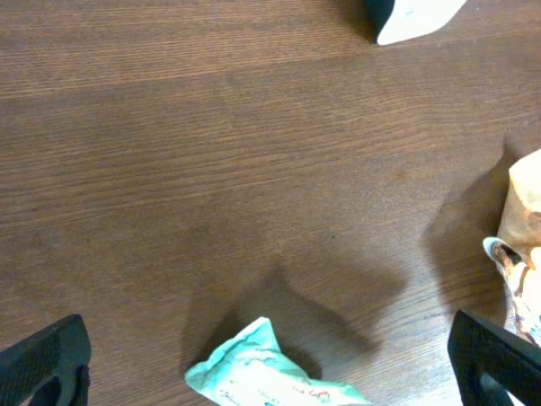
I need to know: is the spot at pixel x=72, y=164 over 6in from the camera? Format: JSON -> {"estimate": true}
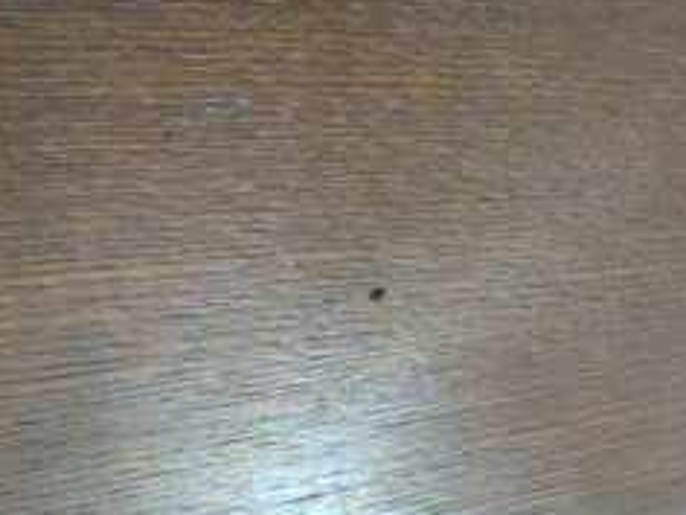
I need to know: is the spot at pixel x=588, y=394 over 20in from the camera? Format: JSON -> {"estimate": false}
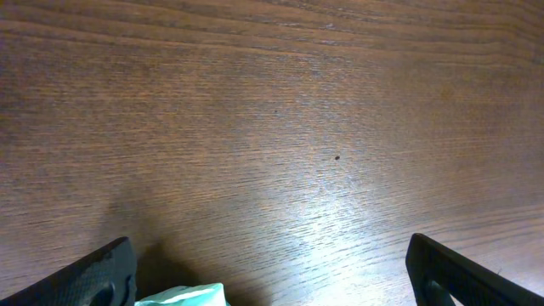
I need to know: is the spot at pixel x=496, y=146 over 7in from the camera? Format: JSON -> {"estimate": true}
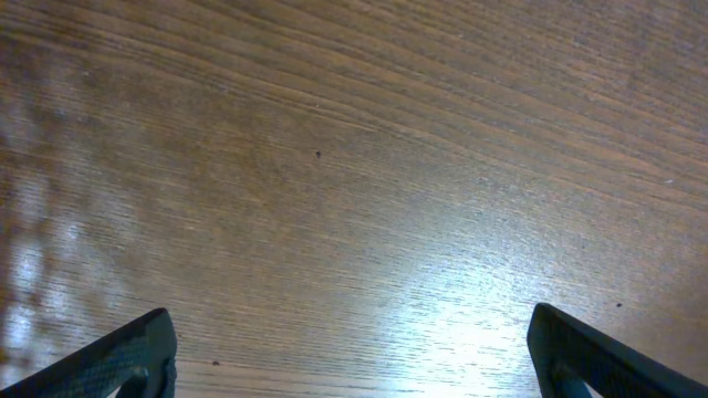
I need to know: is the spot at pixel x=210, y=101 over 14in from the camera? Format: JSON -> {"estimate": false}
